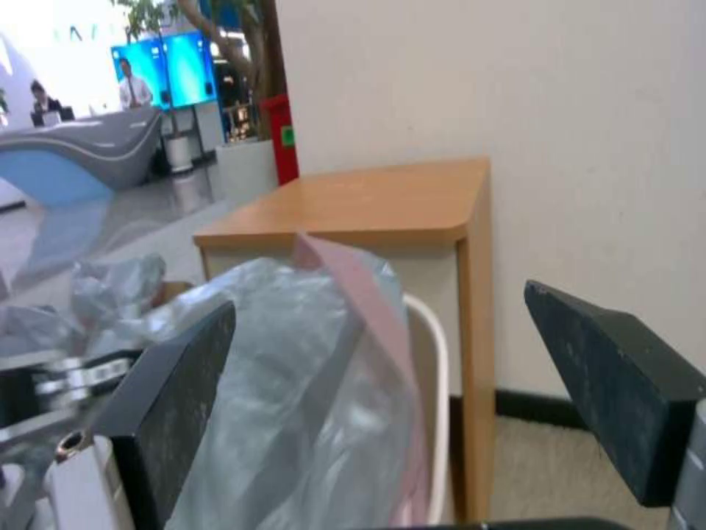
How far is it from the surface at <247, 37> over to the surface at <281, 104> (cm)? Roughly is fine.
46 cm
What's the depth of the surface at <619, 269> in this frame (cm)? Roughly is fine.
66 cm
For this image, is the camera closer to the surface at <368, 48> or not, when compared with the surface at <281, 104>?
Yes
What distance separates the surface at <613, 53> from the surface at <368, 48> (cm)? Roughly is fine.
42 cm
What's the distance to the surface at <112, 165> from the camera position (cm)? Roughly is fine.
461 cm
